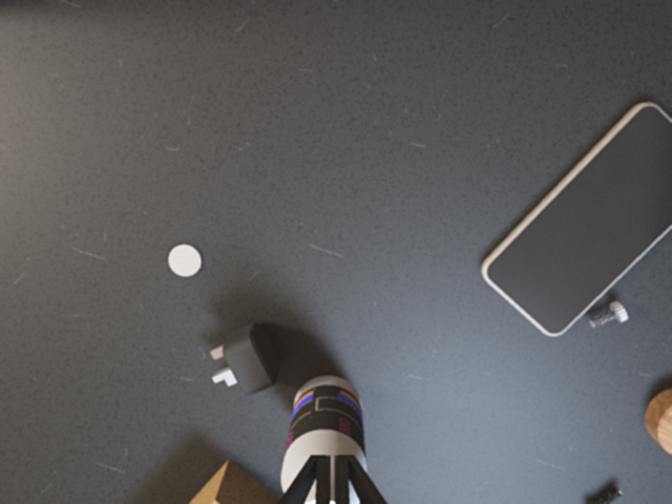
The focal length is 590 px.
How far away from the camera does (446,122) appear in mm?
394

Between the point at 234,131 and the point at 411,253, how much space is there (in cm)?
14.7

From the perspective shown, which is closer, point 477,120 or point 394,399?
point 477,120

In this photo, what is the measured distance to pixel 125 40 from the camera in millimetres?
386

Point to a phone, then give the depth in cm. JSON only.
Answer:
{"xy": [590, 225], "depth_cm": 39.9}

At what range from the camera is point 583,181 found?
0.393 metres

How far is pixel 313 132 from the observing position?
0.397 m

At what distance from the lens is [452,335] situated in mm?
425

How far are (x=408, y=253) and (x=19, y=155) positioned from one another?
0.275 meters

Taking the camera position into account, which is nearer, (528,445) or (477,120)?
(477,120)

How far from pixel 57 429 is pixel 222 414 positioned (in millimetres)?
126

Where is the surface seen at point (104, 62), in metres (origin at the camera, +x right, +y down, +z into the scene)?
(-0.152, -0.125, 0.389)

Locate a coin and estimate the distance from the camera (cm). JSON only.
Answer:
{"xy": [185, 259], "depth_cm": 41.4}

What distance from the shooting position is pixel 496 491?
451 mm

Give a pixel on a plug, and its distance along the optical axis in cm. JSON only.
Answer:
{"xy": [248, 360], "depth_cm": 39.1}

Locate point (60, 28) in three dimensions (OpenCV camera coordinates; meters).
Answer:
(-0.180, -0.145, 0.385)

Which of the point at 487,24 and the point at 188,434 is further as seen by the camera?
the point at 188,434

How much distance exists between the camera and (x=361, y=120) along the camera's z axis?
15.54 inches

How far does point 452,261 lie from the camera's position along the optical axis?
0.414 m

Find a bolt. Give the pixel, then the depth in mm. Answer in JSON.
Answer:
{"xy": [611, 314], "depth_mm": 410}

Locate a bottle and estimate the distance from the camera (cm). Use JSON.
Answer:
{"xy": [324, 428], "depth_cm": 35.7}

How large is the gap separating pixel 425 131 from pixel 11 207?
0.290 m
